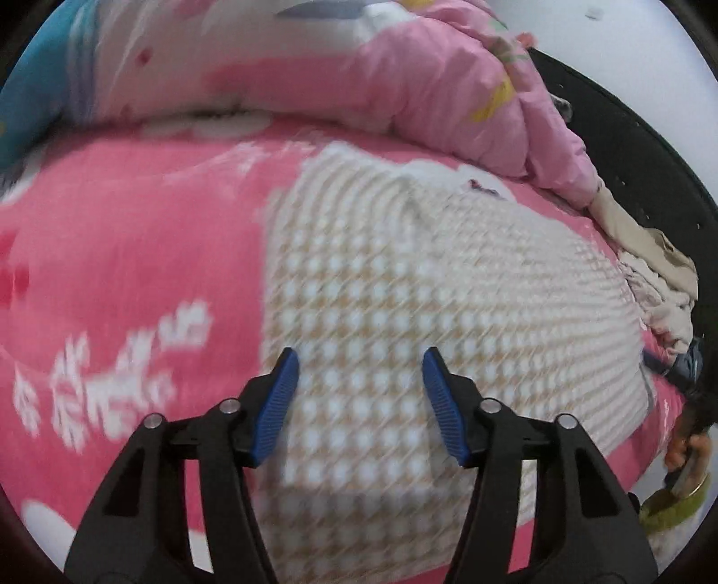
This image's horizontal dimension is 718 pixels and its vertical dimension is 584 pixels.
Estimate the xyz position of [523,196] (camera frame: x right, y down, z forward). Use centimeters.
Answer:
(27.0, -14.8, 38.4)

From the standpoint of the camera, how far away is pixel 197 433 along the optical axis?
0.210 feet

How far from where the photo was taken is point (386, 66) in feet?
0.771

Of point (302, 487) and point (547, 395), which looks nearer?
point (302, 487)

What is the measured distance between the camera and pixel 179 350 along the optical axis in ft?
0.415

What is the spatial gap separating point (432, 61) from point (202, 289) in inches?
13.68

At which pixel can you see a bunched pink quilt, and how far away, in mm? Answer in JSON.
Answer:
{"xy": [359, 68], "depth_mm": 228}

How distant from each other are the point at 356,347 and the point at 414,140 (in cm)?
33.8

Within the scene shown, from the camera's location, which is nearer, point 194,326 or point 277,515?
point 277,515

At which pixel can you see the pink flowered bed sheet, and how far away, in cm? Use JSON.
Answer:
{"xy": [135, 247], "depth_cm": 14.8}

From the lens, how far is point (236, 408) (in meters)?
0.073

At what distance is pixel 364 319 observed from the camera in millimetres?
137

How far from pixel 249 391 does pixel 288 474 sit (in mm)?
43

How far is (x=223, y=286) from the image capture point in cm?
15.5

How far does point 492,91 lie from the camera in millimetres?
283

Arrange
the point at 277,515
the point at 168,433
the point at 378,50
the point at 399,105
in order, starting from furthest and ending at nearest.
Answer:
1. the point at 399,105
2. the point at 378,50
3. the point at 277,515
4. the point at 168,433

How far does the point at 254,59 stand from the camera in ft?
0.652

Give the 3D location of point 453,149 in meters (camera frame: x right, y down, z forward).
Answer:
(0.140, -0.206, 0.363)

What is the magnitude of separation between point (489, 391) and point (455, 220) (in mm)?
121
